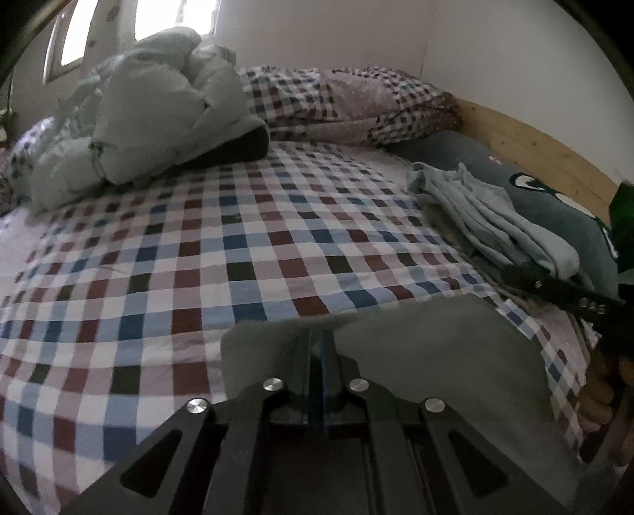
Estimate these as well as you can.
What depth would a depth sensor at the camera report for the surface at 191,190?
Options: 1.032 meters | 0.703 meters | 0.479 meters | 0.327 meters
0.327 meters
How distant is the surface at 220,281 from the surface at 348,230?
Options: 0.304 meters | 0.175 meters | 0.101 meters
0.175 meters
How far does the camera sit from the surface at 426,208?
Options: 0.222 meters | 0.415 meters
0.415 meters
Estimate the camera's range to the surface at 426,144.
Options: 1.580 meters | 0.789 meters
0.789 meters
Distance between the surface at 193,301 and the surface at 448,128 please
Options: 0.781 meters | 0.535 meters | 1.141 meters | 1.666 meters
1.141 meters
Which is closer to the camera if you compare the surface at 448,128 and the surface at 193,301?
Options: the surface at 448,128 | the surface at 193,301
the surface at 193,301
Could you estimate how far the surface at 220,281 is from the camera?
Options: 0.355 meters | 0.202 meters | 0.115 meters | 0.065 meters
0.202 meters
